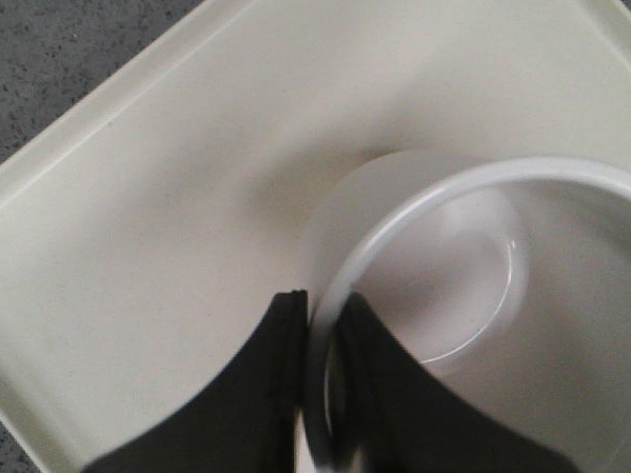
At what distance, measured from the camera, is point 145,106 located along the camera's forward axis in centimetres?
22.1

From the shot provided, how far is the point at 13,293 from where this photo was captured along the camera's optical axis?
220 millimetres

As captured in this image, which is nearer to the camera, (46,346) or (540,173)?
(540,173)

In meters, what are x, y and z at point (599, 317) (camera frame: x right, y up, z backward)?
(0.085, -0.024, -0.156)

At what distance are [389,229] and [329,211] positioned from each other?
111mm

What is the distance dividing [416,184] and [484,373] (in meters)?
0.107

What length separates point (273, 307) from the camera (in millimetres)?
112

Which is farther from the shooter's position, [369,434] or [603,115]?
[603,115]

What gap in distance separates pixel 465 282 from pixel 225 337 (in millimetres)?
102

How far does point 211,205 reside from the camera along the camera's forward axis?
22.2cm

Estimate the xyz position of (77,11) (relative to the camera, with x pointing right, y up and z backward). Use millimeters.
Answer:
(-104, 99, -224)

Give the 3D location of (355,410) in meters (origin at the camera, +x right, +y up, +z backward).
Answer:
(0.007, -0.029, -0.088)

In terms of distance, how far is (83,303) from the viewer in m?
0.221

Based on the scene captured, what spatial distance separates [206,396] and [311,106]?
167mm

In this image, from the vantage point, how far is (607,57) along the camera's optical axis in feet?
0.738

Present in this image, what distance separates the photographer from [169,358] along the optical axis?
0.728 feet

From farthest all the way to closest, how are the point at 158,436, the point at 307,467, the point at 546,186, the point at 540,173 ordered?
the point at 307,467 > the point at 546,186 > the point at 540,173 > the point at 158,436

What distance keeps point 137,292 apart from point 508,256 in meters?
0.149

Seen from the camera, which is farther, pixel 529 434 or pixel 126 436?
pixel 126 436

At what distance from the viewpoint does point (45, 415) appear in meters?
0.219

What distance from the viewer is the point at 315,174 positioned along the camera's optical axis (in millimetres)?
223

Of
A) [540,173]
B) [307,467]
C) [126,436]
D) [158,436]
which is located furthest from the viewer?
[126,436]

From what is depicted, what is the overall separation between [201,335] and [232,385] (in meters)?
0.147
